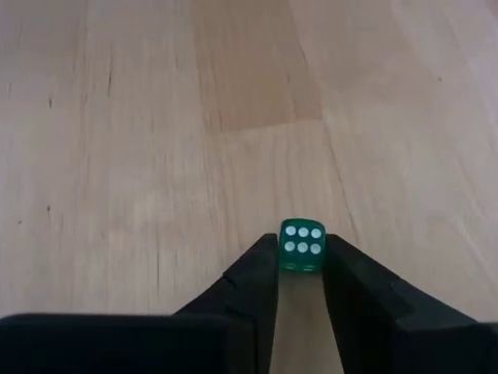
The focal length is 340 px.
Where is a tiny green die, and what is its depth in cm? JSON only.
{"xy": [302, 232], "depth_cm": 10.0}
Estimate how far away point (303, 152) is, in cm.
12.9
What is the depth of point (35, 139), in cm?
12.6
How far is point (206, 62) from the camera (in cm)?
14.5
